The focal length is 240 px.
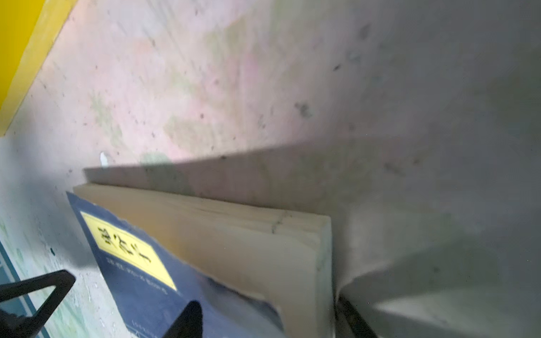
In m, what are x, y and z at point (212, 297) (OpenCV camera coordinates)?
(-0.023, 0.049, 0.096)

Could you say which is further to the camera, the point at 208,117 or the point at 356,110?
the point at 208,117

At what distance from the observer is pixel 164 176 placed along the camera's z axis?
0.424 ft

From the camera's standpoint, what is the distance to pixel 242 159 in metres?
0.098

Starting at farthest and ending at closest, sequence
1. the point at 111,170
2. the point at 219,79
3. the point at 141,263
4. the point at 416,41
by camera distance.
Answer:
the point at 111,170 → the point at 141,263 → the point at 219,79 → the point at 416,41

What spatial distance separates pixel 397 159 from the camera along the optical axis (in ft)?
0.231

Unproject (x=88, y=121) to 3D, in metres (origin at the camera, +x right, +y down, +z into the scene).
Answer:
(-0.119, -0.029, 0.155)

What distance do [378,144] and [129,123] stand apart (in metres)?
0.127

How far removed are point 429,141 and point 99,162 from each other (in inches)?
7.42

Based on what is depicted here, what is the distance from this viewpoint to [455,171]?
0.211ft

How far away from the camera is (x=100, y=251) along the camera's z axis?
0.152 meters

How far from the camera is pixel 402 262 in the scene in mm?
77

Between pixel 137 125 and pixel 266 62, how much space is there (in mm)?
86

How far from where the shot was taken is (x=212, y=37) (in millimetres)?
91

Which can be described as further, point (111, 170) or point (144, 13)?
point (111, 170)

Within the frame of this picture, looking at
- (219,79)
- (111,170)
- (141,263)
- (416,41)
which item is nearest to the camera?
(416,41)

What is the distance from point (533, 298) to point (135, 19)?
16.6 cm

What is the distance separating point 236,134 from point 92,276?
0.825ft

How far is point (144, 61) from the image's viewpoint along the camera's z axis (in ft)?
0.370

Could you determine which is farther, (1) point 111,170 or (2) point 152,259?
(1) point 111,170

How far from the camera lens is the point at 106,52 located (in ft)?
0.412

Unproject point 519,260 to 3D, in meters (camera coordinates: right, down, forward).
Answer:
(0.063, 0.022, 0.062)

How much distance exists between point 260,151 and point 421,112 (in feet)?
0.172
